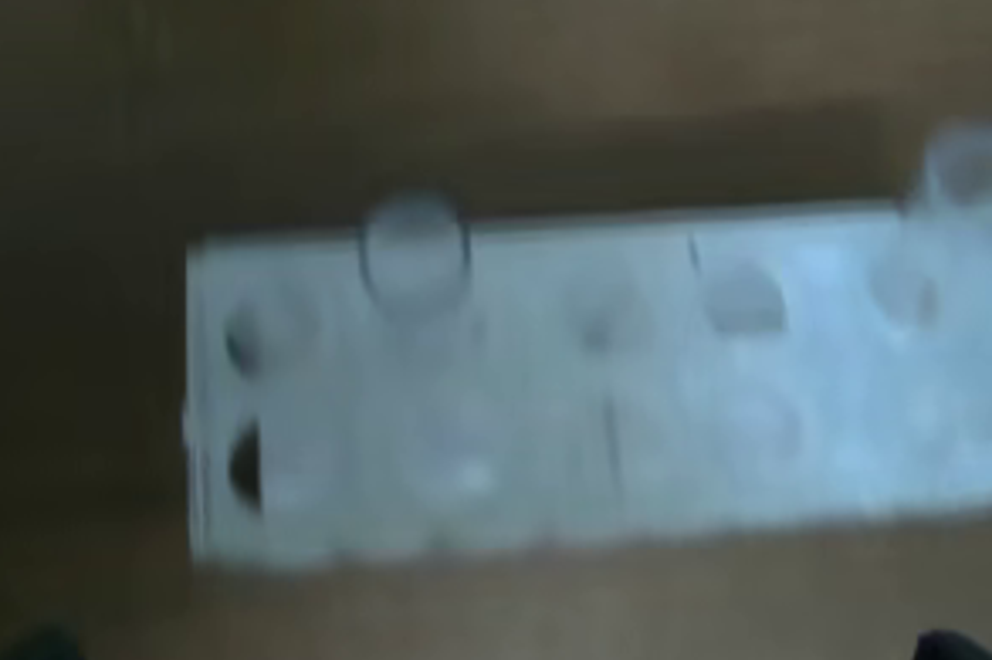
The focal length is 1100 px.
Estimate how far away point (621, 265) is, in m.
0.204
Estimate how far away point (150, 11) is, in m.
0.313
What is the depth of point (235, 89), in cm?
30.7
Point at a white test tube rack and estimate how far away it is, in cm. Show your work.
Location: (678, 411)
Opposite edges: (674, 215), (699, 532)
Span in pixels = √((699 - 674)² + (532 - 215)²) = 318 px
Physical span ≈ 5.8 cm
Depth = focal length · physical span / span in pixels = 1100 · 5.8 / 318 = 20.1 cm
